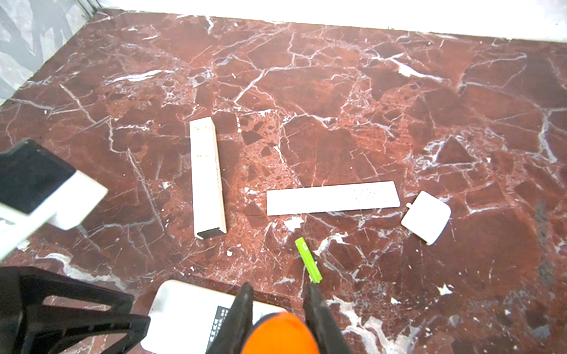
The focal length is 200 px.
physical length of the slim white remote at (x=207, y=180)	15.1 cm.
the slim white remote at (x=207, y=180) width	3.4 cm.
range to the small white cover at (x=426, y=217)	21.6 cm.
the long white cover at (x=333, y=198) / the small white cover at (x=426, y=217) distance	10.0 cm.
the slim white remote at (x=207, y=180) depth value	23.6 cm.
